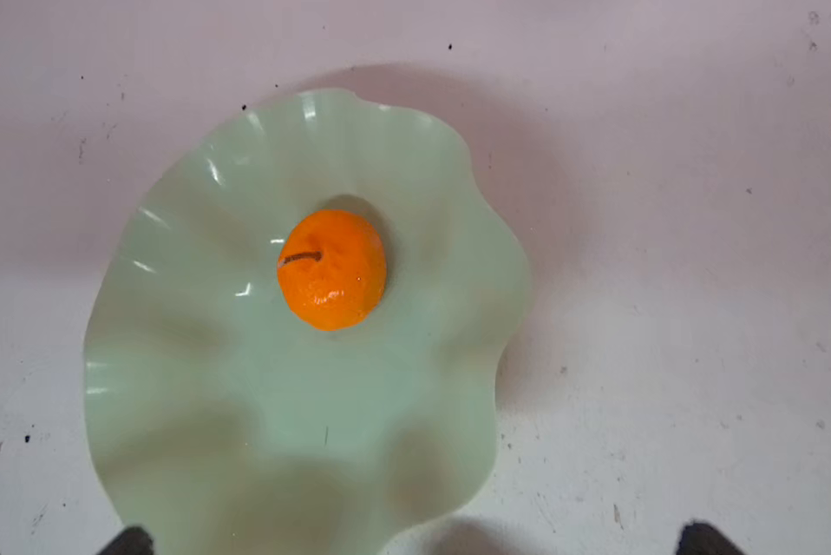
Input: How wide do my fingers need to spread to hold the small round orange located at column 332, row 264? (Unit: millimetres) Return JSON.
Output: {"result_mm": 57}
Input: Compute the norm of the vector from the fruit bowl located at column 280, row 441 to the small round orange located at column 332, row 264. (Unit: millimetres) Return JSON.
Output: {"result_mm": 101}
